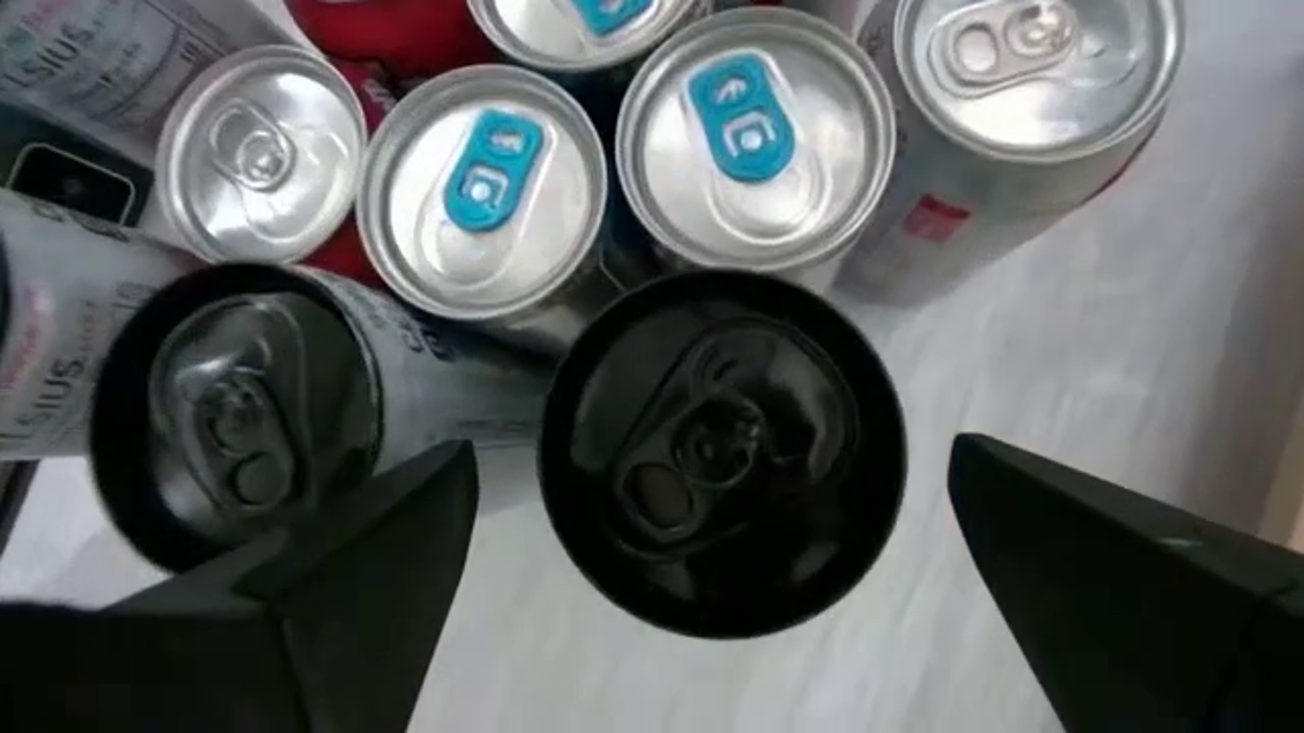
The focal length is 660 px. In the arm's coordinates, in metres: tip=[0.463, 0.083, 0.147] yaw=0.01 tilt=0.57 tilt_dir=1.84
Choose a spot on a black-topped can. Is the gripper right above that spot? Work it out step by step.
Black-topped can: pixel (722, 453)
Spot straight below the gripper: (712, 478)
Offset right in the image ~ 0.001 m
Offset up in the image ~ 0.004 m
Image right, in the arm's axes = (cos(yaw), sin(yaw)) = (cos(0.01), sin(0.01)) = (1.000, 0.010)
Image up, in the arm's axes = (-sin(yaw), cos(yaw)) = (-0.010, 1.000)
Move = offset right * image right + offset up * image up = 0.001 * (1.000, 0.010) + 0.004 * (-0.010, 1.000) = (0.001, 0.004) m
Target = tip + move = (0.463, 0.083) + (0.001, 0.004) = (0.464, 0.087) m
Distance to move = sqrt(0.001**2 + 0.004**2) = 0.004 m
Lined up (within 0.02 m)? 0.004 < 0.02, so yes
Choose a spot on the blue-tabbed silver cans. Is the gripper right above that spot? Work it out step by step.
Blue-tabbed silver cans: pixel (754, 135)
Spot straight below the gripper: (712, 478)
Offset right in the image ~ 0.008 m
Offset up in the image ~ 0.065 m
Image right, in the arm's axes = (cos(yaw), sin(yaw)) = (cos(0.01), sin(0.01)) = (1.000, 0.010)
Image up, in the arm's axes = (-sin(yaw), cos(yaw)) = (-0.010, 1.000)
Move = offset right * image right + offset up * image up = 0.008 * (1.000, 0.010) + 0.065 * (-0.010, 1.000) = (0.007, 0.065) m
Target = tip + move = (0.463, 0.083) + (0.007, 0.065) = (0.470, 0.148) m
Distance to move = sqrt(0.007**2 + 0.065**2) = 0.065 m
Lined up (within 0.02 m)? 0.065 >= 0.02, so no
